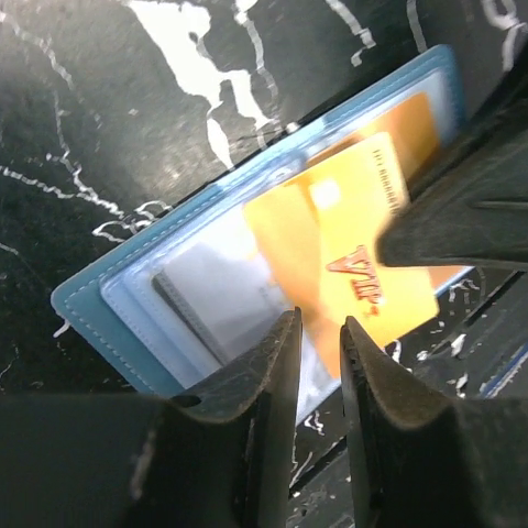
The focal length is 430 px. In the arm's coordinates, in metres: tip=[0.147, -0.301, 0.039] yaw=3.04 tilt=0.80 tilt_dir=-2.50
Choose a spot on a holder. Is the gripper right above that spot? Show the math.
Holder: pixel (124, 298)
Where the gripper would land: (303, 311)
Gap right in the image: about -0.057 m
Gap up in the image: about 0.018 m
Image right, in the arm's axes = (cos(yaw), sin(yaw)) = (cos(3.04), sin(3.04)) = (-0.995, 0.101)
Image up, in the arm's axes = (-sin(yaw), cos(yaw)) = (-0.101, -0.995)
Move = gap right * image right + gap up * image up = -0.057 * (-0.995, 0.101) + 0.018 * (-0.101, -0.995) = (0.055, -0.024) m
Target = tip + move = (0.147, -0.301) + (0.055, -0.024) = (0.202, -0.325) m
Length of the move = sqrt(0.055^2 + (-0.024)^2) = 0.060 m
Lined up (within 0.02 m)? 0.060 >= 0.02, so no
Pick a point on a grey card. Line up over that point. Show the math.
Grey card: pixel (201, 309)
Where the gripper would land: (303, 311)
Gap right in the image: about -0.036 m
Gap up in the image: about 0.010 m
Image right, in the arm's axes = (cos(yaw), sin(yaw)) = (cos(3.04), sin(3.04)) = (-0.995, 0.101)
Image up, in the arm's axes = (-sin(yaw), cos(yaw)) = (-0.101, -0.995)
Move = gap right * image right + gap up * image up = -0.036 * (-0.995, 0.101) + 0.010 * (-0.101, -0.995) = (0.035, -0.014) m
Target = tip + move = (0.147, -0.301) + (0.035, -0.014) = (0.182, -0.315) m
Length of the move = sqrt(0.035^2 + (-0.014)^2) = 0.038 m
Already lined up (within 0.02 m)? 0.038 >= 0.02, so no
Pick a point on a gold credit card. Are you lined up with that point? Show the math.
Gold credit card: pixel (332, 253)
Where the gripper would land: (303, 311)
Gap right in the image: about 0.010 m
Gap up in the image: about 0.021 m
Image right, in the arm's axes = (cos(yaw), sin(yaw)) = (cos(3.04), sin(3.04)) = (-0.995, 0.101)
Image up, in the arm's axes = (-sin(yaw), cos(yaw)) = (-0.101, -0.995)
Move = gap right * image right + gap up * image up = 0.010 * (-0.995, 0.101) + 0.021 * (-0.101, -0.995) = (-0.012, -0.020) m
Target = tip + move = (0.147, -0.301) + (-0.012, -0.020) = (0.135, -0.321) m
Length of the move = sqrt((-0.012)^2 + (-0.020)^2) = 0.023 m
Lined up (within 0.02 m)? 0.023 >= 0.02, so no
